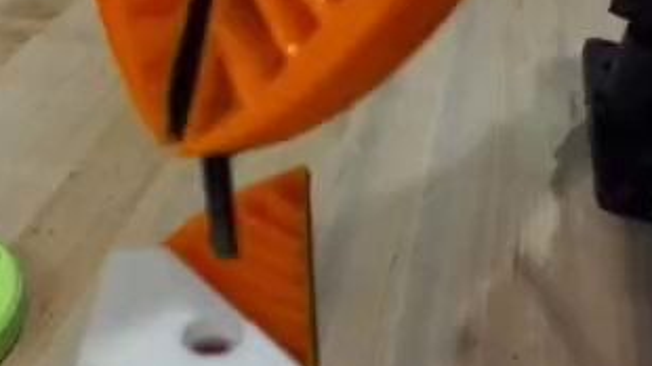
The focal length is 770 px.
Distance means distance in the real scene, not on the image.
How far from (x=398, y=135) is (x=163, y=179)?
14.9 cm

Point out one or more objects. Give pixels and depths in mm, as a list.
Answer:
- thin dark screw (219, 200): 159 mm

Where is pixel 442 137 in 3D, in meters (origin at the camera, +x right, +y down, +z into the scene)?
(0.073, -0.029, 0.479)

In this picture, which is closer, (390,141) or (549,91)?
(390,141)

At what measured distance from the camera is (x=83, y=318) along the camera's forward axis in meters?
0.345

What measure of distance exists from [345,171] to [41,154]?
17.2cm

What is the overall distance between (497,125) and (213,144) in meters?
0.384

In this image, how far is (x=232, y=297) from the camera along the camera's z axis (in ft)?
0.395

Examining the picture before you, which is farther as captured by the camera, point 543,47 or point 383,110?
point 543,47

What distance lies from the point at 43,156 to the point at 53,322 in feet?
0.391

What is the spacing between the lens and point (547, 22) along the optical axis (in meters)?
0.618

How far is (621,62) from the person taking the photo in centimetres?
46.7

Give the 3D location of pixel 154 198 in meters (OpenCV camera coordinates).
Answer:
(-0.091, 0.008, 0.409)

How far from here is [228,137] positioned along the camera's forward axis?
0.138m

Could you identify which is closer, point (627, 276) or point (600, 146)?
point (627, 276)

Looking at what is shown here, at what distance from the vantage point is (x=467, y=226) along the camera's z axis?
41.9cm

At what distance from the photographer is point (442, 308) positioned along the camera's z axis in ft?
1.221

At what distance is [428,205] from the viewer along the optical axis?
0.430 m
